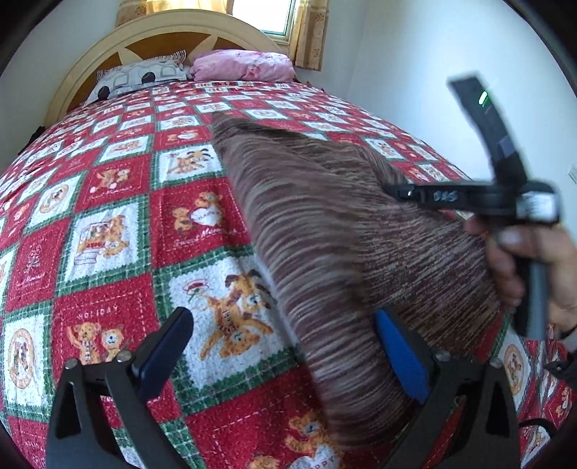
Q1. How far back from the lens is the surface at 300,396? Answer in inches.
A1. 4 in.

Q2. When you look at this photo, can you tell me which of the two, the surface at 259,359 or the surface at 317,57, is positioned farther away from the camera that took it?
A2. The surface at 317,57.

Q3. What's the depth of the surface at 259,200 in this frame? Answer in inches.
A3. 5 in.

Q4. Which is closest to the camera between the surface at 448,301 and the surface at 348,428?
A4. The surface at 348,428.

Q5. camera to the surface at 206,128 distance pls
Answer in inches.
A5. 13 in.

